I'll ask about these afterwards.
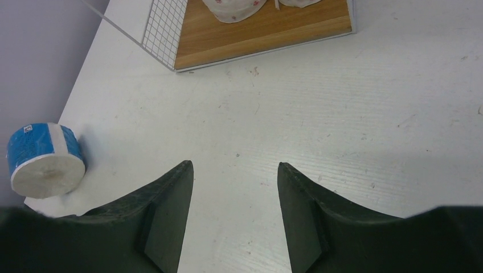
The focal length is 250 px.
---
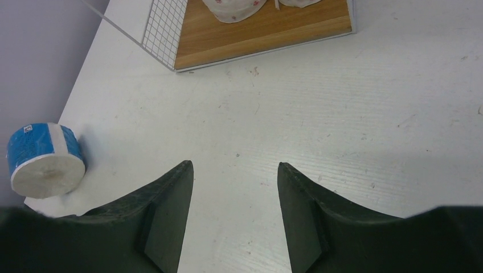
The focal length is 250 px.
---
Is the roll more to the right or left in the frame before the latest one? Left
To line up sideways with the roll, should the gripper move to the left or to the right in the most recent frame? Left
